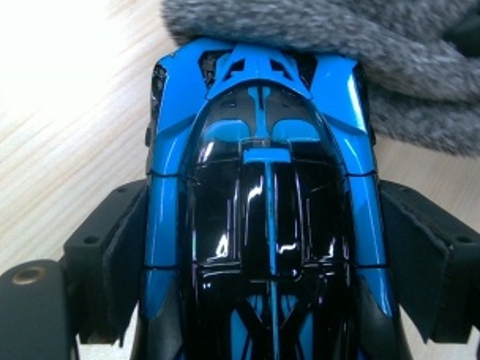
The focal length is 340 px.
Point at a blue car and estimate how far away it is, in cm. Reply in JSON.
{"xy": [267, 296], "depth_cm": 6.5}
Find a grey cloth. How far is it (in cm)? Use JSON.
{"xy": [452, 100], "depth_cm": 12.1}
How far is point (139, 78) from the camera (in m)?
0.22
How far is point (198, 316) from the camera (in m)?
0.07
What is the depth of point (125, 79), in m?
0.22
